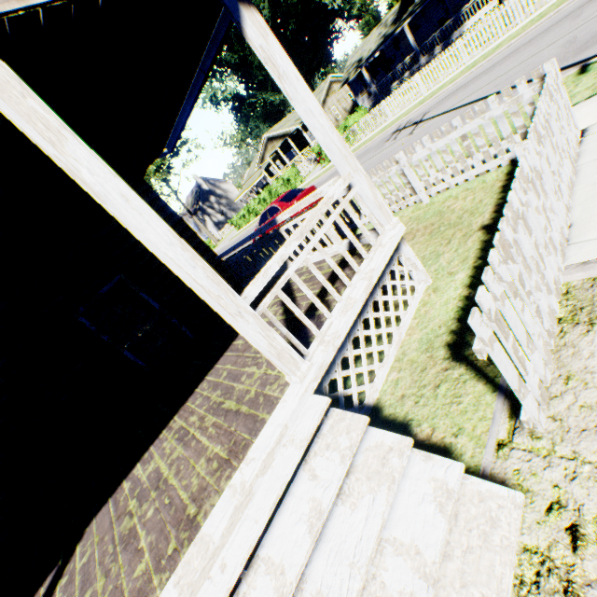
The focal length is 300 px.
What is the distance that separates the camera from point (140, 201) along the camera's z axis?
2.30 m

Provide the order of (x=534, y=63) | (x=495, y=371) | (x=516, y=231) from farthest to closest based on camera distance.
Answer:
1. (x=534, y=63)
2. (x=495, y=371)
3. (x=516, y=231)

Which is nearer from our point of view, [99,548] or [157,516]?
[157,516]

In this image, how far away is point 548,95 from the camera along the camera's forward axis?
12.2 feet

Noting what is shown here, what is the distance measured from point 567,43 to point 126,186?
1221 cm

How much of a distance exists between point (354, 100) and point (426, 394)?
50.0 meters

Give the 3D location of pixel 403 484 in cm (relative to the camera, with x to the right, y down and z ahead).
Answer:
(81, 144, 230)

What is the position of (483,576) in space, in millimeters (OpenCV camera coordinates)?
(1124, 1684, 1812)

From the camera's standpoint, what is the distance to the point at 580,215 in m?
3.44

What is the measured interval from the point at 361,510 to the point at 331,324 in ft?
5.62

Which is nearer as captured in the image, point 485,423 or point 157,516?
point 485,423

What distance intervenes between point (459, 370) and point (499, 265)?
56.3 inches

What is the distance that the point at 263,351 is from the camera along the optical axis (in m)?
2.86

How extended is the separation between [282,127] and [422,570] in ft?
141

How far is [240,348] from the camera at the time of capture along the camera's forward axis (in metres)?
4.98

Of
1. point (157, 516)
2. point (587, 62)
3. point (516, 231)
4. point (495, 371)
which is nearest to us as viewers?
point (516, 231)

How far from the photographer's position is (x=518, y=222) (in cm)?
249

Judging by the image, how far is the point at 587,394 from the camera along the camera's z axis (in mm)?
2256

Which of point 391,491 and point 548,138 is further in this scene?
point 548,138

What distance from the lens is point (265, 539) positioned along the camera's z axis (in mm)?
2277

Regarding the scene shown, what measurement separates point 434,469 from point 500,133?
7371 mm

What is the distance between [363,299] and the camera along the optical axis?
3.45 metres

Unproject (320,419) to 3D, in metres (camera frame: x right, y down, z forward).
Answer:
(0.19, 1.04, 2.57)
